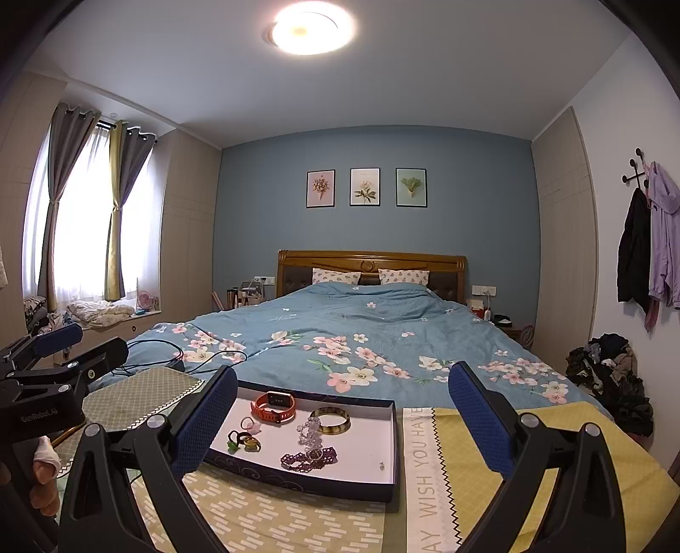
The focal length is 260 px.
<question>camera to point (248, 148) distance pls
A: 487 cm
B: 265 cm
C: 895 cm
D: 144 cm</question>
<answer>B</answer>
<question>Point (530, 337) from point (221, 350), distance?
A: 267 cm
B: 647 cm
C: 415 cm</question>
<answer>A</answer>
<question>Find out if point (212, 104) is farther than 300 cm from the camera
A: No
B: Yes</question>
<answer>A</answer>
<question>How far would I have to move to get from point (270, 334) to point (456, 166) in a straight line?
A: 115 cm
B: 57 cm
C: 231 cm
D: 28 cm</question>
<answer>C</answer>
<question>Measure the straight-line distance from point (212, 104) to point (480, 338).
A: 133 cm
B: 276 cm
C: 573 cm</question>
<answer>B</answer>
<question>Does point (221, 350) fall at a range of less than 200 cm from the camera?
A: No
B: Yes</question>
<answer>B</answer>
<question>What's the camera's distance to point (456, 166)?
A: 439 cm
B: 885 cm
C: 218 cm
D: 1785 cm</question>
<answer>C</answer>
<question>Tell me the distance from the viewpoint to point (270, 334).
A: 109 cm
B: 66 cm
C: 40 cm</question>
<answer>A</answer>
